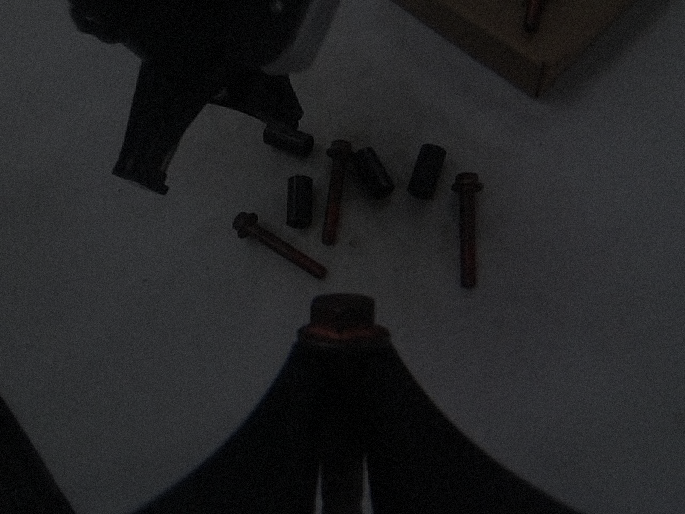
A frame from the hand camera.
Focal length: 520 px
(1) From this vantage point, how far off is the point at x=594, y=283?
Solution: About 12.6 inches
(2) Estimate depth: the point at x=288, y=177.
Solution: About 15.1 inches
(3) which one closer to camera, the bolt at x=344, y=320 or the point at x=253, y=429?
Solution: The point at x=253, y=429
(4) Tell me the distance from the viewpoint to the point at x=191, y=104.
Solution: About 9.8 inches
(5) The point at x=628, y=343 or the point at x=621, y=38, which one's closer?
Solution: The point at x=628, y=343
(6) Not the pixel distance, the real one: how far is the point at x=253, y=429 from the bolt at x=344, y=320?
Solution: About 1.3 inches
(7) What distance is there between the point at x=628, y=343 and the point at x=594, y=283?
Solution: About 1.5 inches
